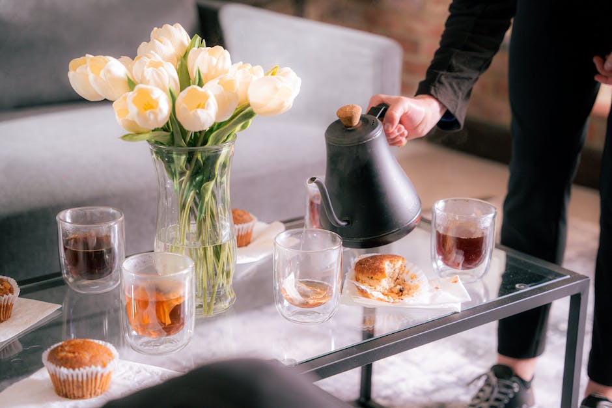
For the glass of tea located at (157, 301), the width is 0.09m.
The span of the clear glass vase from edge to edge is 0.10m.
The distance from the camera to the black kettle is 1.50m.
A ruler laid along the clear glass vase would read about 0.22m.
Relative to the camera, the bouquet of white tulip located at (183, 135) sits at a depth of 1.37m.
